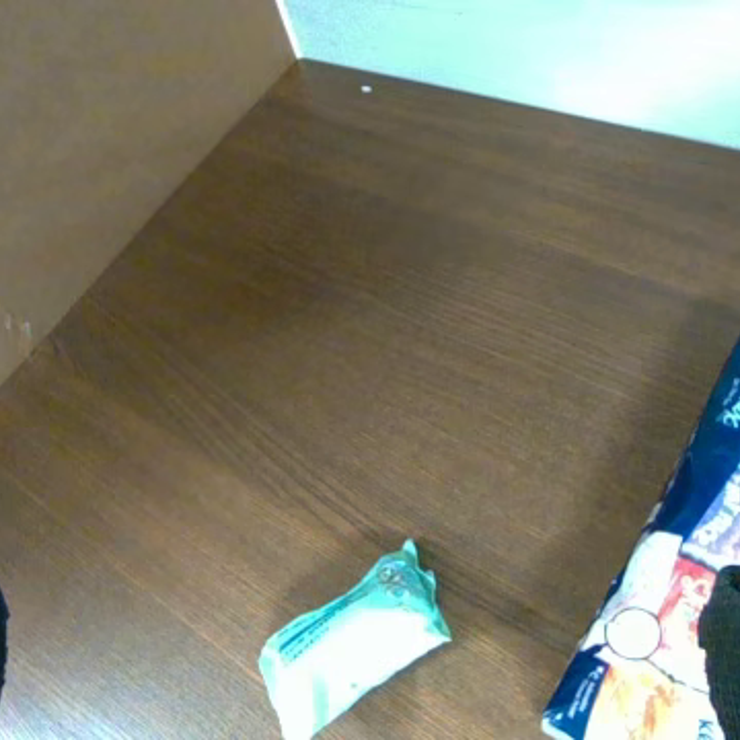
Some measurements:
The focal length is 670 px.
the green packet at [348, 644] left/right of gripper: left
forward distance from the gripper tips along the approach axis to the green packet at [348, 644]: 0.196 m
